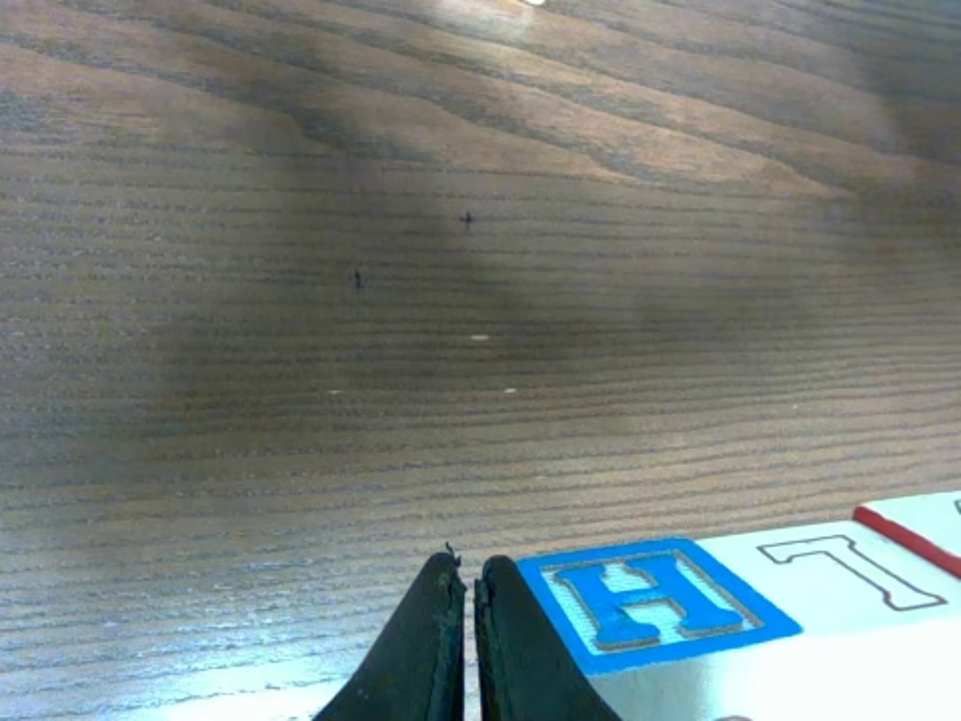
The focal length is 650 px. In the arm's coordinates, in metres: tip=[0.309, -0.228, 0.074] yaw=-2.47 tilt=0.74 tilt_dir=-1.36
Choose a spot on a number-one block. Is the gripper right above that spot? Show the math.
Number-one block: pixel (785, 623)
Spot straight below the gripper: (350, 545)
Offset right in the picture ~ 0.034 m
Offset up in the picture ~ -0.002 m
Picture right, in the arm's axes = (cos(yaw), sin(yaw)) = (cos(-2.47), sin(-2.47)) = (-0.783, -0.622)
Picture up, in the arm's axes = (-sin(yaw), cos(yaw)) = (0.622, -0.783)
Move = offset right * picture right + offset up * picture up = 0.034 * (-0.783, -0.622) + (-0.002) * (0.622, -0.783) = (-0.028, -0.020) m
Target = tip + move = (0.309, -0.228) + (-0.028, -0.020) = (0.281, -0.248) m
Distance to move = sqrt((-0.028)**2 + (-0.020)**2) = 0.034 m
Lined up (within 0.02 m)? 0.034 >= 0.02, so no
